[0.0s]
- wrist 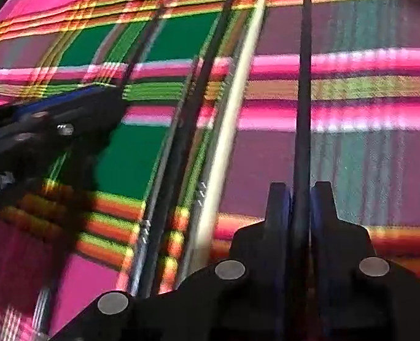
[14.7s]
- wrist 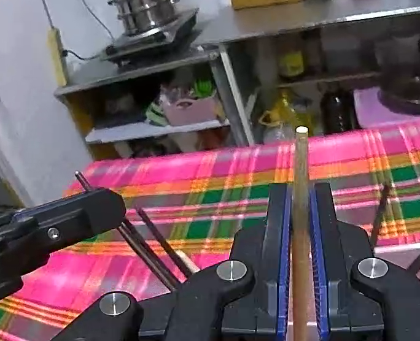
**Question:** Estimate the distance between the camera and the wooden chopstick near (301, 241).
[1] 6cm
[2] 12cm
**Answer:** 2

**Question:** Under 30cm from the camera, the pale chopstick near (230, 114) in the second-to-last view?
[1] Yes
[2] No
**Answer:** 1

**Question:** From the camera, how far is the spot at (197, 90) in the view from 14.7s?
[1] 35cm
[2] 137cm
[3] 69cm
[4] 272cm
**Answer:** 2

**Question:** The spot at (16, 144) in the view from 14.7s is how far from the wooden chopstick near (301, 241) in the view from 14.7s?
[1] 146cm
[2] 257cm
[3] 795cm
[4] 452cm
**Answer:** 1

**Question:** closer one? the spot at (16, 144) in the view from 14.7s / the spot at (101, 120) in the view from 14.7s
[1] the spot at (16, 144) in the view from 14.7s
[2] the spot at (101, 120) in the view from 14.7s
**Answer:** 1

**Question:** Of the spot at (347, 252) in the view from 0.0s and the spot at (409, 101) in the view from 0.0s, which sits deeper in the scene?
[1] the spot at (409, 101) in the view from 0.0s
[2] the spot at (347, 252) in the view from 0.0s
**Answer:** 1

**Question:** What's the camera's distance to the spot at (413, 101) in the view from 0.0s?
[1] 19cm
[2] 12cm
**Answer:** 2

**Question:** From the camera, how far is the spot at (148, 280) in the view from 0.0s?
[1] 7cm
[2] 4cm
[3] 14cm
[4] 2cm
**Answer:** 3

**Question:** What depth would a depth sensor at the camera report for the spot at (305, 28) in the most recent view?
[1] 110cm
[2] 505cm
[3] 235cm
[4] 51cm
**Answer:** 1

